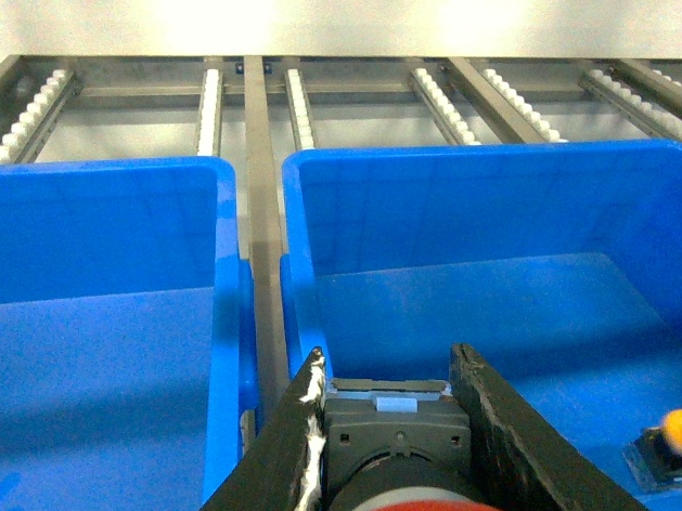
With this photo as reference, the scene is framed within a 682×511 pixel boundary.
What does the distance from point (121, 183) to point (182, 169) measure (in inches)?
2.05

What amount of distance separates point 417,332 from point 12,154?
692 millimetres

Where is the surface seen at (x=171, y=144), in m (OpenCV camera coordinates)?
(-0.390, -0.257, 1.034)

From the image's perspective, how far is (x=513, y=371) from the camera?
43.9cm

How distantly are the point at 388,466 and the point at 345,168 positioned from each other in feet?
1.129

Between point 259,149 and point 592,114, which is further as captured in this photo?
point 592,114

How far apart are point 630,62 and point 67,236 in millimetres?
1326

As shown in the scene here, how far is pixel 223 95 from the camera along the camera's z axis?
959 mm

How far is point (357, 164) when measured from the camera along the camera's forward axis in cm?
39.9

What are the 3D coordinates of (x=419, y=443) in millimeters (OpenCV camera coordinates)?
(15, 35, 80)

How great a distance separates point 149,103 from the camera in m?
0.971

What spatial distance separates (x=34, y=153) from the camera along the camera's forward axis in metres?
0.757

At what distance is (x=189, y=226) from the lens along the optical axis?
0.416m

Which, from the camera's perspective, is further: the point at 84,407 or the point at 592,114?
the point at 592,114

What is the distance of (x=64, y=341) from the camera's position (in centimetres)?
43.0

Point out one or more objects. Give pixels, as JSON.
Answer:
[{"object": "red button", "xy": [426, 505]}]

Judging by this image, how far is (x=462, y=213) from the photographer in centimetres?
46.9

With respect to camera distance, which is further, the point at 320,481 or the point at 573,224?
the point at 573,224
